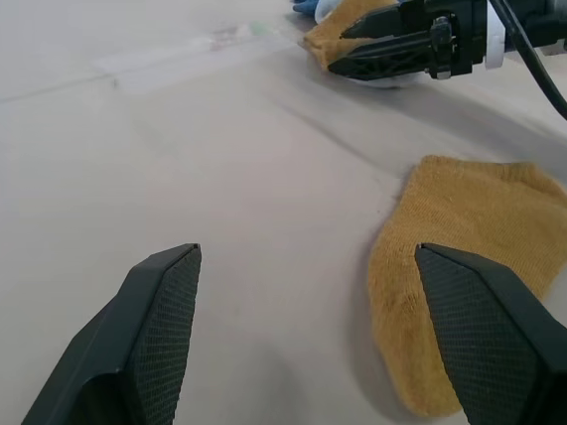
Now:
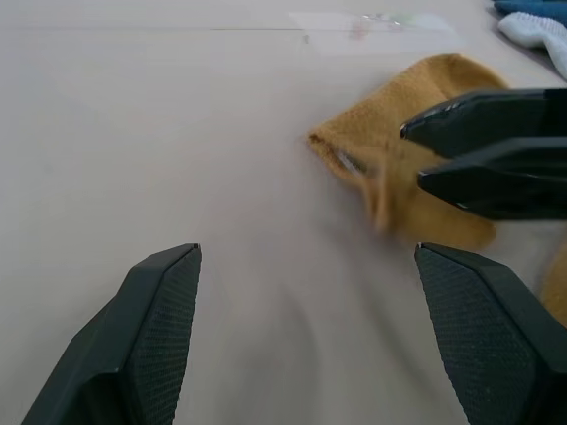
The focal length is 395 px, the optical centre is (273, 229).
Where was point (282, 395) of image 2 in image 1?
out of view
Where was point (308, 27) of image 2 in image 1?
[120, 69]
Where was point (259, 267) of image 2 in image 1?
[55, 354]
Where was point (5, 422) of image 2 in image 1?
out of view
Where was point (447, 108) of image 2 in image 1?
moved
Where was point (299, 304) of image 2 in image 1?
hidden
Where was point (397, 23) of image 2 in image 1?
[219, 39]
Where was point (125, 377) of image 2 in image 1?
on the gripper
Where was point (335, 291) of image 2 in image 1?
hidden
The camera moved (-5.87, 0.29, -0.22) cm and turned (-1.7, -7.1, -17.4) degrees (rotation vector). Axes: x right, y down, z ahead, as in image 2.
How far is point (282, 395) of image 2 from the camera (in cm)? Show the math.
Match in image 1: out of view, so can't triangulate
Estimated depth ~ 11.2 cm
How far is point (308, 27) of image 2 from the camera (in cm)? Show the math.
Match in image 1: (120, 69)
Lens distortion: small
Corrected for the turn = (120, 69) rotated by (1.7, 7.1, 17.4) degrees = (226, 30)
Parallax in x = 226 - 308 = -82 px
Pixels from centre = 226 - 273 = -47 px
Depth = (focal length * move right - pixels from centre * move ahead) / parallax = (395 * (-5.87) - (-47) * (-0.22)) / (-82) = (-2318.65 - 10.34) / (-82) = -2328.99 / (-82) = 28.4 cm
